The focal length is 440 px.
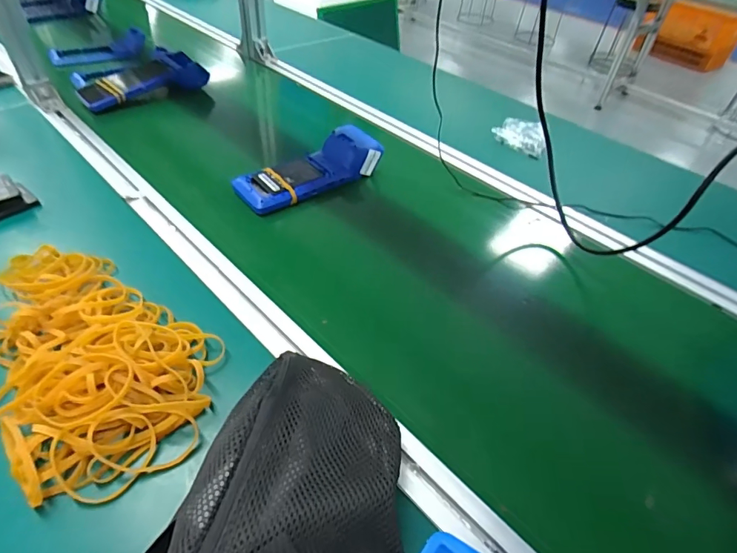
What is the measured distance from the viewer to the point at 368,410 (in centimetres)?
34.7

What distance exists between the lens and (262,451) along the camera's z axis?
28.4cm

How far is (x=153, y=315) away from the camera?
44.2 cm

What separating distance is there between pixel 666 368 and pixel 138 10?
2.034 m

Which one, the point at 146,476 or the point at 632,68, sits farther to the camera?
the point at 632,68

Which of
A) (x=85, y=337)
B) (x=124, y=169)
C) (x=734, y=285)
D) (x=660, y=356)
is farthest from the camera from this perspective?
(x=124, y=169)

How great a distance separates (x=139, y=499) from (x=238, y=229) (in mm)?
869

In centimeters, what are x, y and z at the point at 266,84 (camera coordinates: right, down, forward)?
(-24.0, -45.3, 103.0)

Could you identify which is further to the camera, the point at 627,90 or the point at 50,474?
the point at 627,90

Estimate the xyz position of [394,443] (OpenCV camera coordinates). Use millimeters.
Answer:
(20, 127, 331)

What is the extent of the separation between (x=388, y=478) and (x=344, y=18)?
7.879 ft

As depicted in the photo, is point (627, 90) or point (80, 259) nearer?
point (80, 259)

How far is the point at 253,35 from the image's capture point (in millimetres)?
945

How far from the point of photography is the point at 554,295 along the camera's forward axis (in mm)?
663

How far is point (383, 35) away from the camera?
2397mm

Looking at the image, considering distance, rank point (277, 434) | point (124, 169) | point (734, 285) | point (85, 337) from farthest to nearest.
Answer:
point (124, 169) > point (734, 285) > point (85, 337) > point (277, 434)

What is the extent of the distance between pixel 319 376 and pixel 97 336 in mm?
210

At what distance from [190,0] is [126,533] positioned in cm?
143.6

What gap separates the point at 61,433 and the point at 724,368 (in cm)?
61.5

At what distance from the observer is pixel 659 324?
0.521 m

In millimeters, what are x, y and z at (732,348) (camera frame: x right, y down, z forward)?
(376, 74, 451)

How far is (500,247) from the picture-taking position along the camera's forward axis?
76.7 centimetres

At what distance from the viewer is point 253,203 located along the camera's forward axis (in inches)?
22.90
